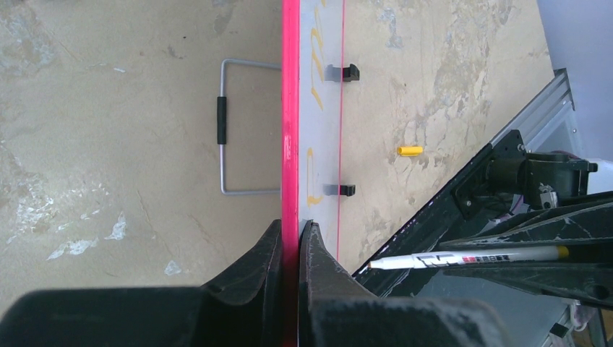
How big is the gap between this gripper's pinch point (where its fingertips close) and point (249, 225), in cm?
24.1

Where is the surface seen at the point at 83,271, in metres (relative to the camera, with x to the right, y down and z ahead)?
(-0.227, 0.095, 0.305)

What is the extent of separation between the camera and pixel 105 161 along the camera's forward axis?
304 millimetres

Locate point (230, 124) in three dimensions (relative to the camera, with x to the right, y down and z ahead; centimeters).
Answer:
(-9.2, -5.9, 35.4)

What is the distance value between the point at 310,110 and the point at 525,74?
638 millimetres

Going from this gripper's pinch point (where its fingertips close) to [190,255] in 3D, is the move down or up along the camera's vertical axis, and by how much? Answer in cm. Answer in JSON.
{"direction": "down", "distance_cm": 6.5}

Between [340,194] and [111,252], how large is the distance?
0.890 feet

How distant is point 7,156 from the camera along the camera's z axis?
27.1cm

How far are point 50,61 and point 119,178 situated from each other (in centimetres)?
11.9

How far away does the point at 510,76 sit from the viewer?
0.57 meters

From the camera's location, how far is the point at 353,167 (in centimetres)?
43.7

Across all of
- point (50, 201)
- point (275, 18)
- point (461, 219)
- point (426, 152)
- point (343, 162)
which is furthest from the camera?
point (461, 219)

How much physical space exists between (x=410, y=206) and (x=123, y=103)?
16.20 inches

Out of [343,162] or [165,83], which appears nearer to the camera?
[165,83]

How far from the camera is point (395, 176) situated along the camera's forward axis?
474 mm

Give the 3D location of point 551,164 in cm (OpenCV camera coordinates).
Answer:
(34.6, -1.7, 44.2)

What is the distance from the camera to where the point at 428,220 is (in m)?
0.51

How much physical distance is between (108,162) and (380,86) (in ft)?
1.15

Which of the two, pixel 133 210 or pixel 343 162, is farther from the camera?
pixel 343 162

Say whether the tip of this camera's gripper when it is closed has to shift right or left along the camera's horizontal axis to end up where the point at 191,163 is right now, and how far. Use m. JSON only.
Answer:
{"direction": "left", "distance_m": 0.123}

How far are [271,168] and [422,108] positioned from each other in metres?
0.26

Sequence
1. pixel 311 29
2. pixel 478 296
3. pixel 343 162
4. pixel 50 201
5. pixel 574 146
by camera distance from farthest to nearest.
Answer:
pixel 574 146 > pixel 478 296 > pixel 343 162 > pixel 50 201 > pixel 311 29

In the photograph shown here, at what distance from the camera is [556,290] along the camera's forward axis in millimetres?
202

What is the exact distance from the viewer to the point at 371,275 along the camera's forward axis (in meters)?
0.47

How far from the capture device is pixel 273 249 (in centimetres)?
10.4

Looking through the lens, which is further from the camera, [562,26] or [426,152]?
[562,26]

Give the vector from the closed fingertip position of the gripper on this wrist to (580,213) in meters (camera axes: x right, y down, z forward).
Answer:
(0.163, -0.003, 0.029)
